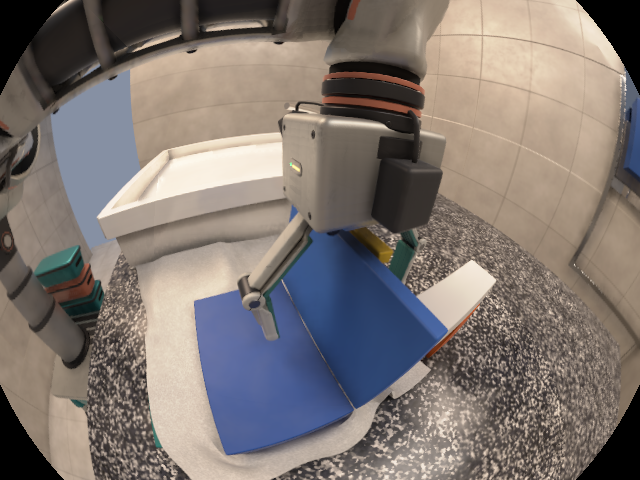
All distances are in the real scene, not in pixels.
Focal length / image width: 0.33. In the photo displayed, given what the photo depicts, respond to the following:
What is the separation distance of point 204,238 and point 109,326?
27.7 centimetres

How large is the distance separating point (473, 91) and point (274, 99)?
53.47 inches

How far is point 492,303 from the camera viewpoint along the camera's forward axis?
0.327 meters

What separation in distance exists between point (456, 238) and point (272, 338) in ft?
1.869

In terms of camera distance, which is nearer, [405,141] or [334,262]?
[405,141]

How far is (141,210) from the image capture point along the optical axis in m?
0.286

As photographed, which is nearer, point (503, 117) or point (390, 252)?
point (390, 252)

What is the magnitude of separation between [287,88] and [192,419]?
1809 millimetres

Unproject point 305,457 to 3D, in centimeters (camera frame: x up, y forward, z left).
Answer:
(-22.9, 13.7, 1.5)

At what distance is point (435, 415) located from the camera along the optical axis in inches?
6.92

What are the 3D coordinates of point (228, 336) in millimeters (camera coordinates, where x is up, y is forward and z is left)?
(-111, 210, 105)

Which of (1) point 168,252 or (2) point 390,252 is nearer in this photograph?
(2) point 390,252

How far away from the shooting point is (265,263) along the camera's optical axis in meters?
0.138

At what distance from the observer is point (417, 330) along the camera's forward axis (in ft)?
0.329

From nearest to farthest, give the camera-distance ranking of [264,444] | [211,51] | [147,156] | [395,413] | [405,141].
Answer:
[405,141] < [264,444] < [395,413] < [211,51] < [147,156]

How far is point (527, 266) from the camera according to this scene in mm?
426

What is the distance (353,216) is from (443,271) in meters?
0.399

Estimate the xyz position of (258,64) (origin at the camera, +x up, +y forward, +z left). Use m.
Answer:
(1.275, 1.119, 0.447)

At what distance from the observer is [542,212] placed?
24.04 inches

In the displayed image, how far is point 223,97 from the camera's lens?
1.161 m

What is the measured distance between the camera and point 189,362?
8.11 inches

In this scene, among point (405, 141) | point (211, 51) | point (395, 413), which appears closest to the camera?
point (405, 141)

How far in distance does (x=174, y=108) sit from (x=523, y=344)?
77.40 inches
